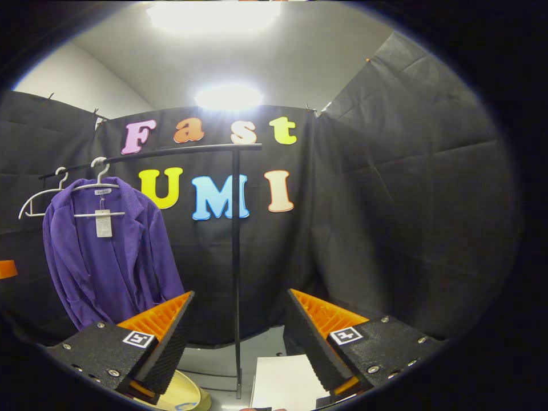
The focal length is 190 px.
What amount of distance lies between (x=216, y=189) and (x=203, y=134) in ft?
1.63

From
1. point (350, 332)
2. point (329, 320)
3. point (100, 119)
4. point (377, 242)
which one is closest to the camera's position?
point (350, 332)

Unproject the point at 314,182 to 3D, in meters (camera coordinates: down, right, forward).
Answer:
(-0.184, 0.296, 1.300)

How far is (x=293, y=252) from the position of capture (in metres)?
1.31

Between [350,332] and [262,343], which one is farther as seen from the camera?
[262,343]

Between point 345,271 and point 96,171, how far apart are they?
1.89 m

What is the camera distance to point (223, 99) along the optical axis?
2618 mm

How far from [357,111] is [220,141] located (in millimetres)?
951

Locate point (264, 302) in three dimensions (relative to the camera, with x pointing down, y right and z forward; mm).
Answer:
(860, -45, 1245)

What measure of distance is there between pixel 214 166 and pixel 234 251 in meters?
0.92

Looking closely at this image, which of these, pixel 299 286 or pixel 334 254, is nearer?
pixel 334 254

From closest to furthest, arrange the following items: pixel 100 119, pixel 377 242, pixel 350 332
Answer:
1. pixel 350 332
2. pixel 377 242
3. pixel 100 119

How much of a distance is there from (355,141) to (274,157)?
1.983ft

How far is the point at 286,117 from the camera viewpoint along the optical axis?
1.36 metres

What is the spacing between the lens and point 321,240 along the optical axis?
1153 millimetres

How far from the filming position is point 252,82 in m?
2.19

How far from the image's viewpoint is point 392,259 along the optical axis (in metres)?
0.64

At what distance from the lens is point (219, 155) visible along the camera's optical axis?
1.20 m

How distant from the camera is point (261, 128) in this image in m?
1.30

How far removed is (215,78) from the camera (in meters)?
1.99

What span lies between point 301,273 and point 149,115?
6.230ft

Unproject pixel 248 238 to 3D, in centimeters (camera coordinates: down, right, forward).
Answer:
(25.6, -16.7, 120.3)

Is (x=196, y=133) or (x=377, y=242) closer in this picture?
(x=377, y=242)
